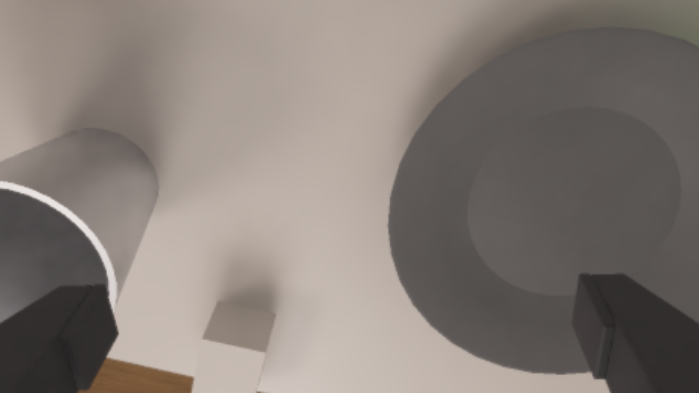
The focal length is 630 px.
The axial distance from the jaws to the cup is 16.4 centimeters.
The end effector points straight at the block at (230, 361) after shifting 7.8 centimeters to the left and 16.5 centimeters down.
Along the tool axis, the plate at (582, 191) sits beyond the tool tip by 19.3 centimeters.
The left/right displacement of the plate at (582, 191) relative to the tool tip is 11.9 centimeters to the right.
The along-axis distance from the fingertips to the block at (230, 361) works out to 16.0 centimeters.
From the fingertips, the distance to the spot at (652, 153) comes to 25.2 centimeters.
